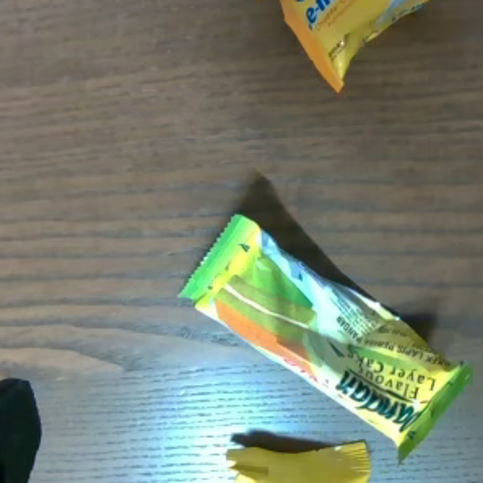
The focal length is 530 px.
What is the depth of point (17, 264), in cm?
25.5
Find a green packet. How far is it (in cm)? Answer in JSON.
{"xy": [324, 330], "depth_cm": 22.5}
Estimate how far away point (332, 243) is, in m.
0.244
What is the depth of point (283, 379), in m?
0.248
